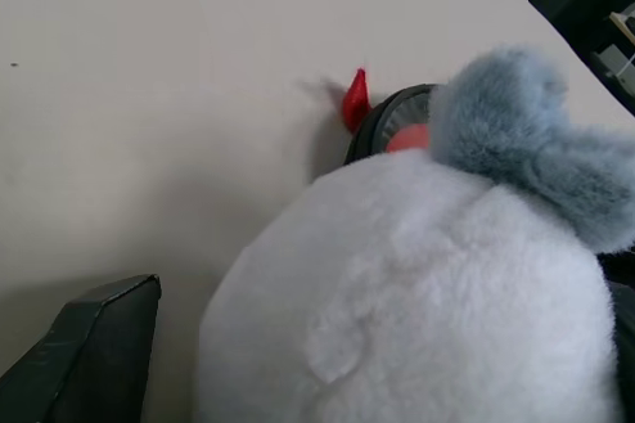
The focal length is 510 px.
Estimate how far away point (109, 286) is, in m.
0.088
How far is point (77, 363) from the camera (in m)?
0.066
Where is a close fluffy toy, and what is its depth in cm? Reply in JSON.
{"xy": [423, 342], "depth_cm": 6.7}
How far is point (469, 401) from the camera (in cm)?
6.4
